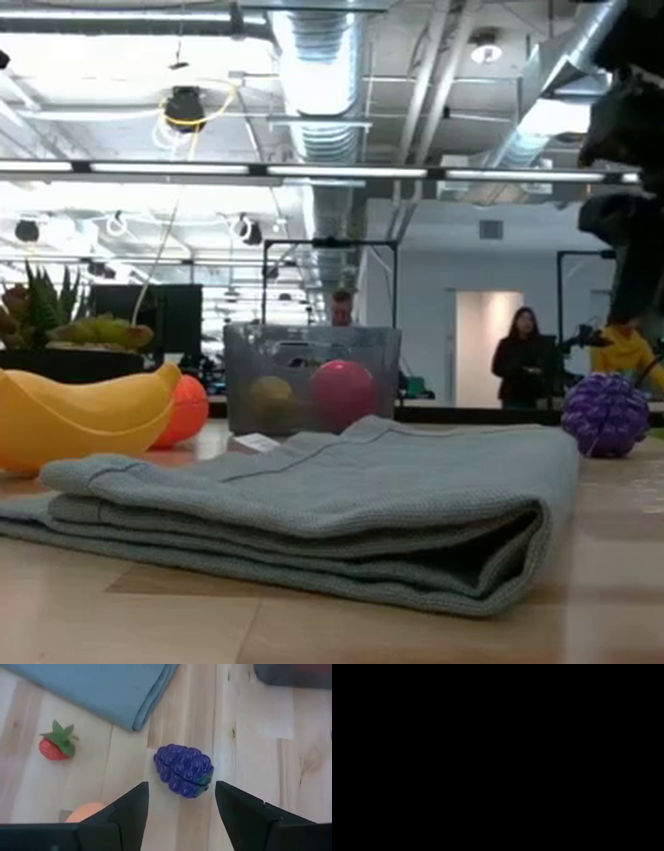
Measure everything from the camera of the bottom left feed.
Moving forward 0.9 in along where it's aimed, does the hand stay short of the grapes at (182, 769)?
yes
